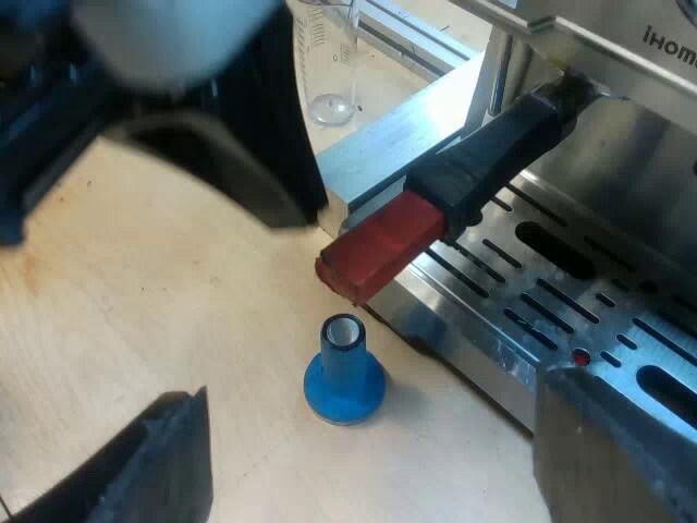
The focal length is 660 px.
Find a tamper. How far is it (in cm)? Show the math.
Position in the image: (344, 380)
Edges: (306, 369), (383, 369)
Apparent span = 383 - 306 = 77 px
Physical span ≈ 4.8 cm
Distance = focal length * physical span / apparent span = 660 * 4.8 / 77 = 41.1 cm
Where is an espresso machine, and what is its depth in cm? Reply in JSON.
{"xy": [626, 185], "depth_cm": 40.1}
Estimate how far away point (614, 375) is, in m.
0.36
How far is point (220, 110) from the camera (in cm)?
18.4
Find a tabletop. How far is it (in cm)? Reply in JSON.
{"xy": [163, 317], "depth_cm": 45.0}
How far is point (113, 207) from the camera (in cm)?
51.1
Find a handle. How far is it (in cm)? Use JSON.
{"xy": [491, 153], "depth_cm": 26.1}
